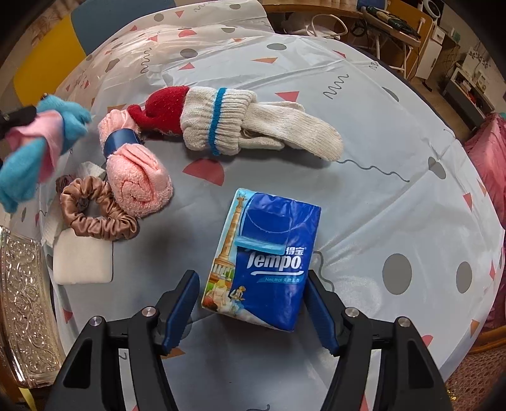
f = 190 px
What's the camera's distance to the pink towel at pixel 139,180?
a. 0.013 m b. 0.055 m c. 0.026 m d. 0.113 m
d.
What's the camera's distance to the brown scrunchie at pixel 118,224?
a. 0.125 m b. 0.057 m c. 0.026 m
a.
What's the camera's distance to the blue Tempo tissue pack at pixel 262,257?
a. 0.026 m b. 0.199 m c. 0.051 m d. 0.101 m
d.
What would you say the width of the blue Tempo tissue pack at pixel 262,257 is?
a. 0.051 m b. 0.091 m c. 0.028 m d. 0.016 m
a.
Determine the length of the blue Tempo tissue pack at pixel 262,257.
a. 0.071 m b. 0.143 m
a.
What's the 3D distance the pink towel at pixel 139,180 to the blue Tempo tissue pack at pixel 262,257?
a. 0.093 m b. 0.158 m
a.
